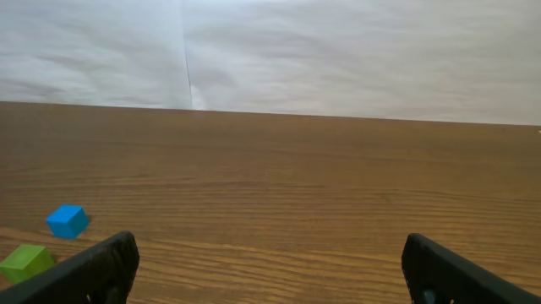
<question>To center the green cube at (24, 262) on the gripper's axis, what sideways and vertical motion is required? Answer in a sentence.</question>
<answer>The alignment correction needed for the green cube at (24, 262) in the gripper's own frame is 23.2 cm left and 13.7 cm down.</answer>
<question>If the gripper were to line up with the blue cube at (68, 220), would it shift left or right? Tell me briefly.</question>
<answer>The blue cube at (68, 220) lies to the gripper's left.</answer>
<question>Tell me how much farther the gripper must advance to line up with the green cube at (24, 262). Answer in a sentence.</question>
<answer>Along the tool axis, the green cube at (24, 262) sits beyond the tool tip by 10.2 cm.</answer>
